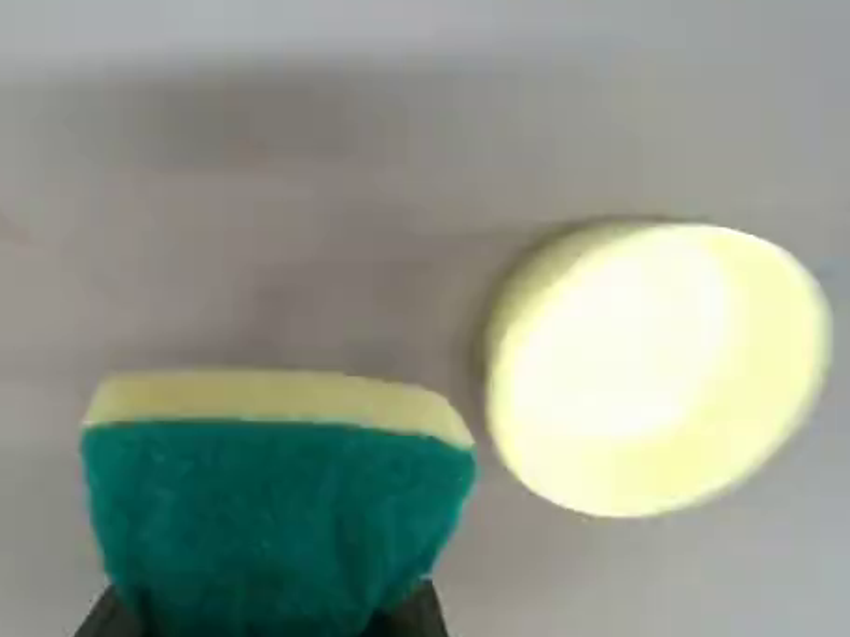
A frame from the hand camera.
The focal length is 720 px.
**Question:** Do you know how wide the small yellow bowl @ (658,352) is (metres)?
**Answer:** 0.124

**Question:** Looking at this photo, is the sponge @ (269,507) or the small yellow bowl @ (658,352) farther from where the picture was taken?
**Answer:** small yellow bowl

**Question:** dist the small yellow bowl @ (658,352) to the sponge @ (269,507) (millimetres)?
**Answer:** 233

